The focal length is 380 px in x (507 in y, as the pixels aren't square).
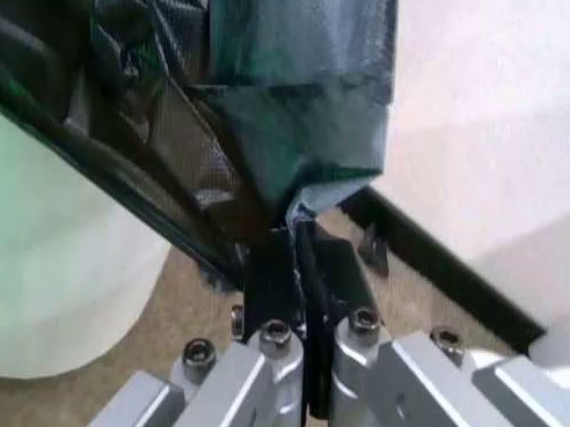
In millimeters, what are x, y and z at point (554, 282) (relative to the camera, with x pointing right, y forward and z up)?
(379, 562, -74)

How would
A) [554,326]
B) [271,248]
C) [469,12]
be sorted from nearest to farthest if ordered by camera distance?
[271,248] < [469,12] < [554,326]

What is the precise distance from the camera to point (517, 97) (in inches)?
18.30

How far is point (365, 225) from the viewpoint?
591mm

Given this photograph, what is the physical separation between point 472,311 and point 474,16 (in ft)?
1.120

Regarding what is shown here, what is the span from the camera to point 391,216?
0.582 meters

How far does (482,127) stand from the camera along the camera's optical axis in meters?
0.489

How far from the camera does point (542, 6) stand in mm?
420

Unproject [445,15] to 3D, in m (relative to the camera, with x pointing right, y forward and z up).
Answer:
(0.179, 0.444, 0.167)

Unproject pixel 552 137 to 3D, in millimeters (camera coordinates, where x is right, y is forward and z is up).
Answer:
(315, 476, 68)

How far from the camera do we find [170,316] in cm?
35.4

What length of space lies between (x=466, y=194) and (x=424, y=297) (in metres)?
0.127

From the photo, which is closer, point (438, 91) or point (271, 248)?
point (271, 248)

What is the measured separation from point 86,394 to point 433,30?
1.492 feet

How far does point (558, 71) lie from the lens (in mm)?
443

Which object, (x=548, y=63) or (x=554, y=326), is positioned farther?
(x=554, y=326)

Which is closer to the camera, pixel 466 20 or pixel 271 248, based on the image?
pixel 271 248

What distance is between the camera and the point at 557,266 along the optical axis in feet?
1.802

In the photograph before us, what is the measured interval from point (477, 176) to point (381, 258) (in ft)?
0.489

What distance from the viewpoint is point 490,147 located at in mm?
498

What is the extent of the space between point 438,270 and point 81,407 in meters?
0.512

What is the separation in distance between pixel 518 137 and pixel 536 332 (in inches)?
10.26

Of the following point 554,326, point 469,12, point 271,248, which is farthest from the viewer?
point 554,326
